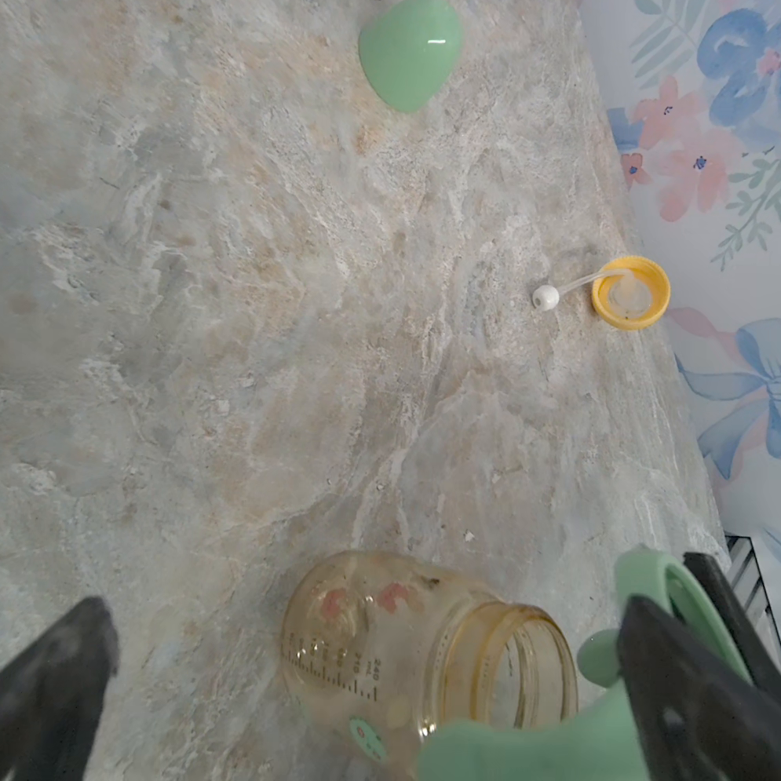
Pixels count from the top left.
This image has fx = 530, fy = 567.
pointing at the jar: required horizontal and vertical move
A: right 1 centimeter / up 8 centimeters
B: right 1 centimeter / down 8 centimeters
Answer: B
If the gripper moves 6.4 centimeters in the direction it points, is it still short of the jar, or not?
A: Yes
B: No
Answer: B
